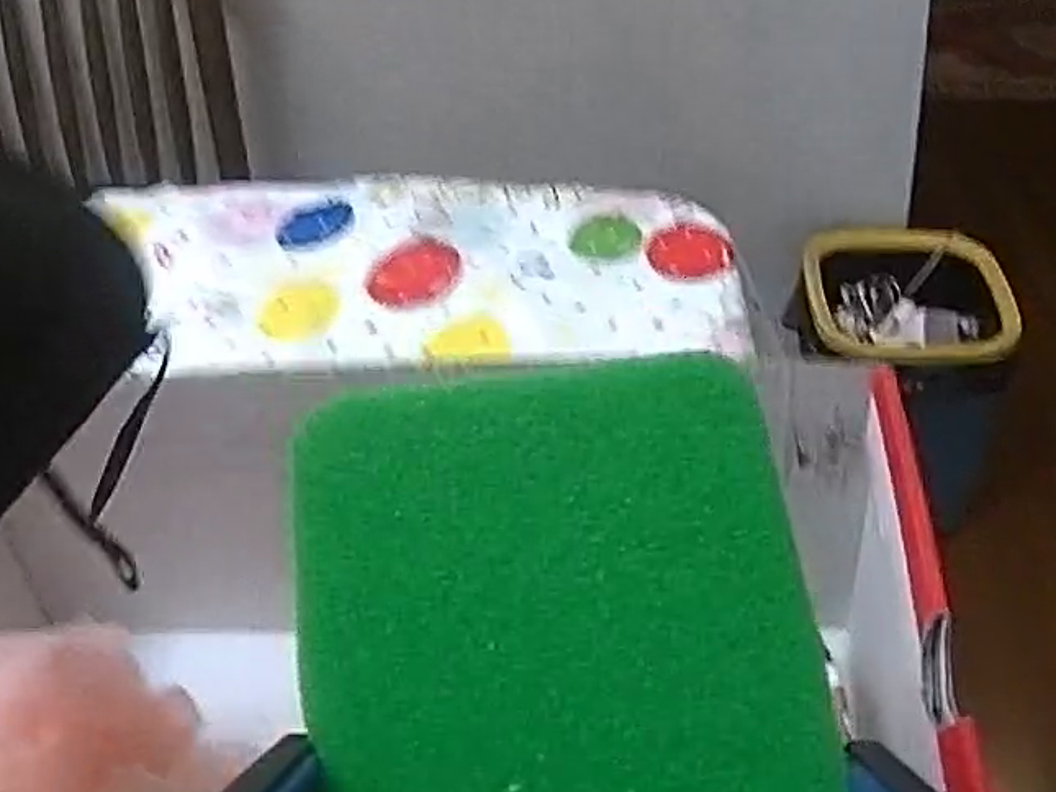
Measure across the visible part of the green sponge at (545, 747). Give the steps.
Real span ≈ 6.0 cm
Edge pixels: (320, 762), (843, 728)
Span in pixels = √((843 − 320)² + (762 − 728)²) = 524 px
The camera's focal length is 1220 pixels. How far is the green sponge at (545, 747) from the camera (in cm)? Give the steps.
Depth = focal length × real span / span in pixels = 1220 × 6.0 / 524 = 14.0 cm
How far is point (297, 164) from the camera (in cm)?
135.2
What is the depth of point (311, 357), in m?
0.509
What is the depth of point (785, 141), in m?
1.340
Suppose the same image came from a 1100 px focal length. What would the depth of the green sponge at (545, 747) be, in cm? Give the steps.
Depth = focal length × real span / span in pixels = 1100 × 6.0 / 524 = 12.6 cm
